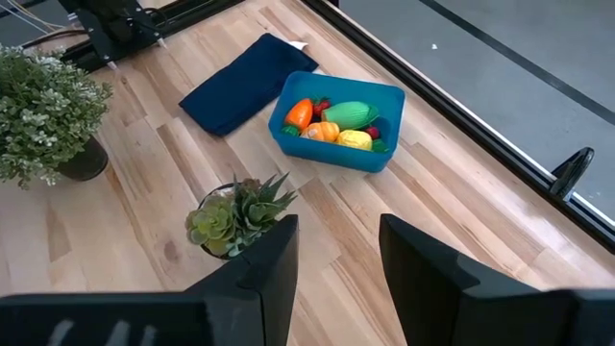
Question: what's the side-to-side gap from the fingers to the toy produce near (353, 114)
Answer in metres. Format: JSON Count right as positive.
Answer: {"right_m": 0.049}

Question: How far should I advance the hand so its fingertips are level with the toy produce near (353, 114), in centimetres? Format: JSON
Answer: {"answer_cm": 39.2}

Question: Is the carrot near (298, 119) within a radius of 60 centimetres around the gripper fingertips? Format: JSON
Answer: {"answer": true}

